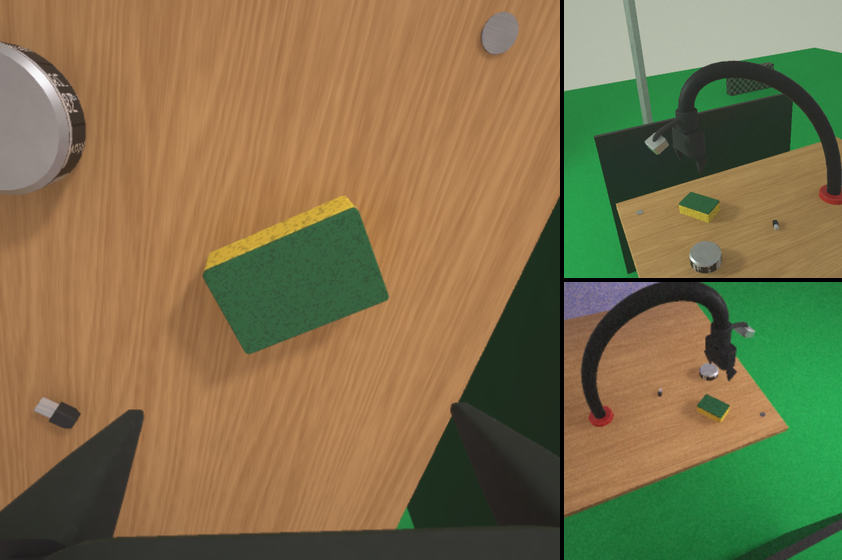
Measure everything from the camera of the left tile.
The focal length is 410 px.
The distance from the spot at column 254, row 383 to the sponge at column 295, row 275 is 5.1 inches.
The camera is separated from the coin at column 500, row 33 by 10.1 inches.
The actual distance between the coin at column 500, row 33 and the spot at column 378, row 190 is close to 4.6 inches.
